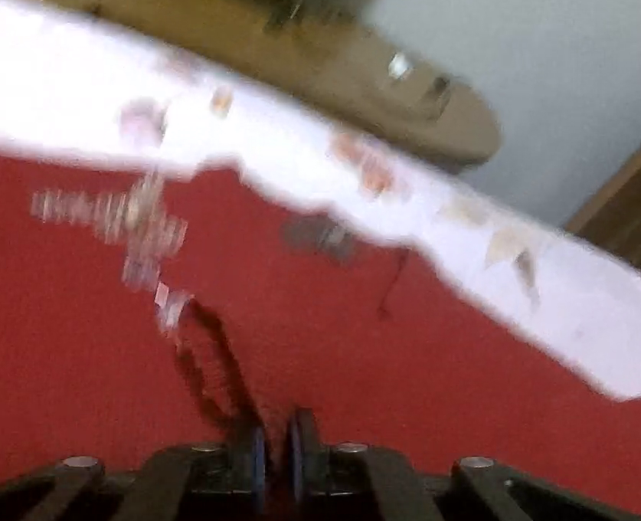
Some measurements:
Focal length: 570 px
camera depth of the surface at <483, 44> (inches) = 43.3
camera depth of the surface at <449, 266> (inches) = 14.7
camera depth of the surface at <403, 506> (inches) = 3.3
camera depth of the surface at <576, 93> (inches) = 46.7
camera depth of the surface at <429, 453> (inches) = 8.7
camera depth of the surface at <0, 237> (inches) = 7.2
